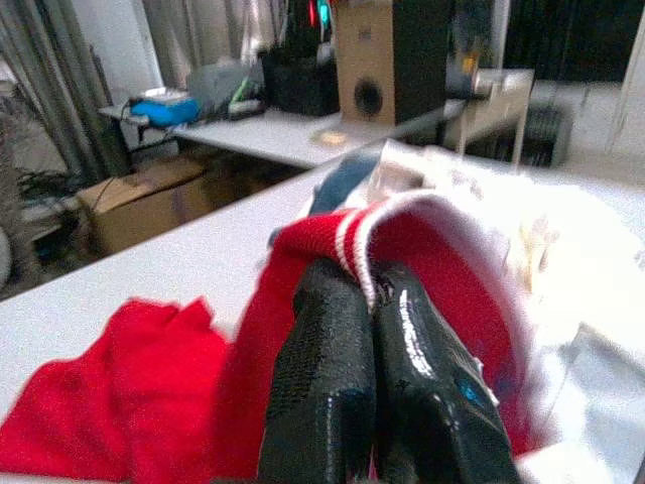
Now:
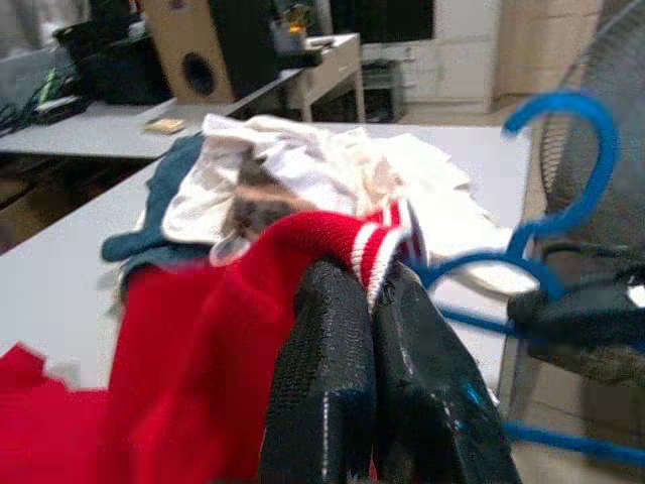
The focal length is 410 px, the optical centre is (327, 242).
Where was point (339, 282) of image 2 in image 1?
on the gripper
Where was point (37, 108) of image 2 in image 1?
[229, 106]
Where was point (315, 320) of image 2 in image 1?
on the gripper
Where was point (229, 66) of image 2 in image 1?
[398, 91]
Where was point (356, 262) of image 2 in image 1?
moved
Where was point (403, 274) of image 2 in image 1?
on the gripper
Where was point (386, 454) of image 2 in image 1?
on the gripper
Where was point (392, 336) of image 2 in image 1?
on the gripper
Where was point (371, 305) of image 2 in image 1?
on the gripper
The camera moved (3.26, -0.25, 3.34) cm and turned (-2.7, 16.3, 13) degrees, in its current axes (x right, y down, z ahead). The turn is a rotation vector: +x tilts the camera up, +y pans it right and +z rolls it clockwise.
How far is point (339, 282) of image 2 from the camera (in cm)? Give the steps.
Same point in image 1: it moves with the camera, so can't triangulate
Depth by eye ≈ 7.4 cm
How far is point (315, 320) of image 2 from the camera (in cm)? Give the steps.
Same point in image 1: it moves with the camera, so can't triangulate
Depth by eye ≈ 6.6 cm
